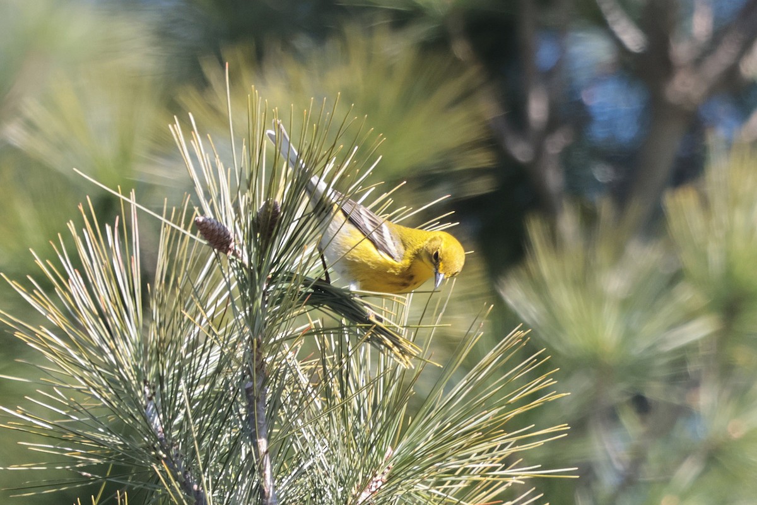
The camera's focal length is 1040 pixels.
Query: I'd like to know the distance between the small pine cone at pixel [267, 219] and the pine warbler at pixel [375, 239].
Options: 1.5 in | 2.9 in | 11.0 in | 5.6 in
Result: 5.6 in
Query: What distance is there between point [590, 343] and point [576, 337]?
Result: 0.4 in
Query: Which is the closer of the two, the pine warbler or the small pine cone at pixel [267, 219]?
Options: the pine warbler | the small pine cone
Result: the small pine cone
Query: Guess how far point [279, 207] is from the lens.
Options: 16.7 in | 57.5 in | 31.0 in | 9.0 in
Result: 16.7 in
Query: How far off is point [576, 337] from whoever took this picture?
Options: 26.6 in | 17.9 in | 12.0 in
Result: 26.6 in
Query: Estimate the camera's range to point [299, 252].
Options: 5.8 in | 11.8 in | 8.3 in | 16.9 in
Result: 16.9 in
